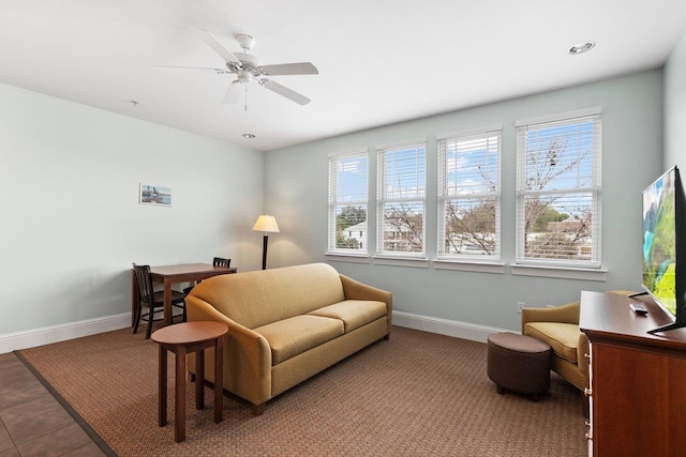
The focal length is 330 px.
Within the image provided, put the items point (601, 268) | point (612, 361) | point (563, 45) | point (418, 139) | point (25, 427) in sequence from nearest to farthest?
1. point (612, 361)
2. point (25, 427)
3. point (563, 45)
4. point (601, 268)
5. point (418, 139)

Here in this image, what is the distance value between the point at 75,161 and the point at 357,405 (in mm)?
4154

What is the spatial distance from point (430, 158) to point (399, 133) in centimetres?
60

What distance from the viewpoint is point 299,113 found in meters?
4.17

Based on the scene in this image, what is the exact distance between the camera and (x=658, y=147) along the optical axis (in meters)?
2.91

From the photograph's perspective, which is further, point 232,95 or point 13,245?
point 13,245

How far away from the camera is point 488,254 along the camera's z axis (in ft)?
12.6

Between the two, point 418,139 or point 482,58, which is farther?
point 418,139

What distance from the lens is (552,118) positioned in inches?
133

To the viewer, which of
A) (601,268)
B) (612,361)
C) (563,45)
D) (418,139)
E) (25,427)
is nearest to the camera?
(612,361)

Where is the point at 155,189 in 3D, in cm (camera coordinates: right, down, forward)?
(-263, -54, 461)

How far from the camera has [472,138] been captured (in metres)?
3.94

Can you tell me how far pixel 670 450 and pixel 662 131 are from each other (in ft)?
9.35

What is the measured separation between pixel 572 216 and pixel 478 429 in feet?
7.73

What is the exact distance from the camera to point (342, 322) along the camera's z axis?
10.2ft

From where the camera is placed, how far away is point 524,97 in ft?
11.7

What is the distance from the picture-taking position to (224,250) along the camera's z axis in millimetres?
5484

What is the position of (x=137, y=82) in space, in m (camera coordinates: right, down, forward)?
(-2.08, -1.48, 3.33)

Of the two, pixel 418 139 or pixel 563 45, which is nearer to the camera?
pixel 563 45

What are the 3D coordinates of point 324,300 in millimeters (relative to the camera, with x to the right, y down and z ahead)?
(-212, 813, 3717)

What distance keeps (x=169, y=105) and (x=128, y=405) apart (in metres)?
3.20

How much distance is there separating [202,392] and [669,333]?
2.62 metres

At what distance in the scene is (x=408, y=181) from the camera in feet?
14.6
